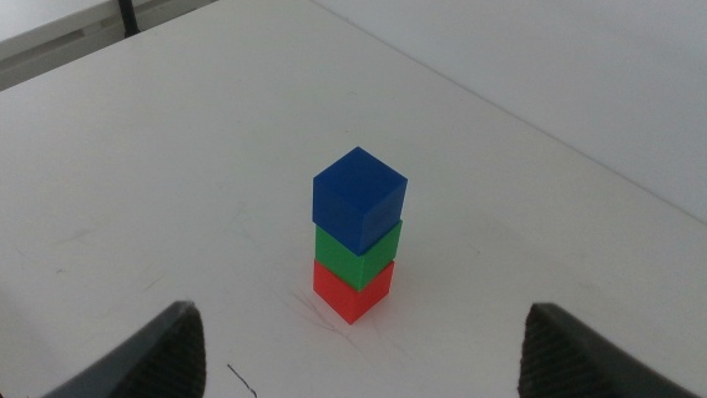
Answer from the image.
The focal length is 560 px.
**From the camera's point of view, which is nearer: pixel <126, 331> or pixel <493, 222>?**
Pixel <126, 331> is closer.

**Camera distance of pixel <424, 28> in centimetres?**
It's 73.7 centimeters away.

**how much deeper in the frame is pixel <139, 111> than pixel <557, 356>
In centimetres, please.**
It's 56.0 centimeters deeper.

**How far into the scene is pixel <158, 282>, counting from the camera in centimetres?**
About 51.8 centimeters from the camera.

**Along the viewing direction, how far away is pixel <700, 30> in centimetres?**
It's roughly 52.0 centimeters from the lens.

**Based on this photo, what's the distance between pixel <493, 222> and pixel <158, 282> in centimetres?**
My estimate is 33.7 centimeters.

